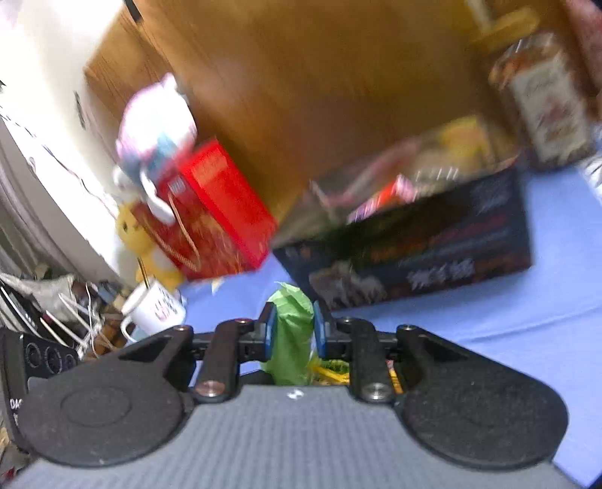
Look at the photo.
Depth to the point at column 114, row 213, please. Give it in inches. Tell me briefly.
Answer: Looking through the camera, the point at column 114, row 213 is about 26.8in away.
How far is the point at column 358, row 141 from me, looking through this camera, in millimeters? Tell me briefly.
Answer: Relative to the camera, the point at column 358, row 141 sits at a depth of 363mm.
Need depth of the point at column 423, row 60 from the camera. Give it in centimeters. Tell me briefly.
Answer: The distance from the camera to the point at column 423, row 60 is 25.3cm.
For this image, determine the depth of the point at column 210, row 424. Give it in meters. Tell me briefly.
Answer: The point at column 210, row 424 sits 0.044m from the camera.
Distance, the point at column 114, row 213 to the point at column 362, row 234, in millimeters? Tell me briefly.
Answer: From the point at column 114, row 213 to the point at column 362, row 234 it is 751mm.
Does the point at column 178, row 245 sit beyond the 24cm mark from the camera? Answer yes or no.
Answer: yes
